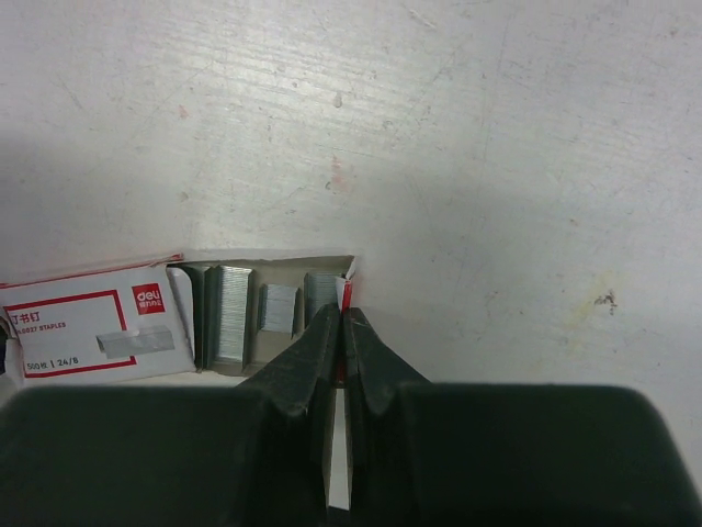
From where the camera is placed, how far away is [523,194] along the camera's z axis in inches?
5.49

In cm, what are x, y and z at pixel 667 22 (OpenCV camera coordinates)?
(9.5, -7.1, 12.7)

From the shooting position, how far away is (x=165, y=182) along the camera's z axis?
0.14m

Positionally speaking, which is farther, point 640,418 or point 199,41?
point 199,41

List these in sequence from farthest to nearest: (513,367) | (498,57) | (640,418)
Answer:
1. (513,367)
2. (498,57)
3. (640,418)

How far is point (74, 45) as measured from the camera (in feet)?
0.44

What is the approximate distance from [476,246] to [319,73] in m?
0.07

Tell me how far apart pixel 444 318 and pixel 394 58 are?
3.39 inches

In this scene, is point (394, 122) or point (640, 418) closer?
point (640, 418)

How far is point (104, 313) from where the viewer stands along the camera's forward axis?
14.3 centimetres

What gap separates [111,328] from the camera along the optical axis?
0.14 m

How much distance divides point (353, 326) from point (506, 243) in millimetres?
60

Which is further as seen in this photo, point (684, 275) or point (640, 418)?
point (684, 275)

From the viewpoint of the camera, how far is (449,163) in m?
0.14

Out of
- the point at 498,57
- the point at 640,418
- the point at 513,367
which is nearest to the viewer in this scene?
the point at 640,418

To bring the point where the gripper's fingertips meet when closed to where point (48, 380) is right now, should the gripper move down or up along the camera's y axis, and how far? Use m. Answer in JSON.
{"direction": "down", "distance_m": 0.022}

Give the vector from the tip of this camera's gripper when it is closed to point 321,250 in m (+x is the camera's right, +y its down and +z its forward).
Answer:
(-0.006, -0.022, -0.003)

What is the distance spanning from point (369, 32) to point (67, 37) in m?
0.10

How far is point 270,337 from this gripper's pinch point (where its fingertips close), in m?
0.03

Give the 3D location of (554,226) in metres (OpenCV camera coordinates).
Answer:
(0.068, -0.012, 0.141)

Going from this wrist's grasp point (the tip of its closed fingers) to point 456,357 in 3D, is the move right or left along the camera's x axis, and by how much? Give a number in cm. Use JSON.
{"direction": "right", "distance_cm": 4.1}

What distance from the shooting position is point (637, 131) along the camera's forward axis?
0.13 m

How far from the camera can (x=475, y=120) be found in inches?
5.32

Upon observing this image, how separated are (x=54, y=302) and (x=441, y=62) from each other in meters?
0.15

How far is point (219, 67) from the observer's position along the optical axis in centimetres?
13.5

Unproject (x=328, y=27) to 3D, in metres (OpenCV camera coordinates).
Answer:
(-0.006, -0.072, 0.131)

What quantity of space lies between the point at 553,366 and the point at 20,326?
18.4 centimetres
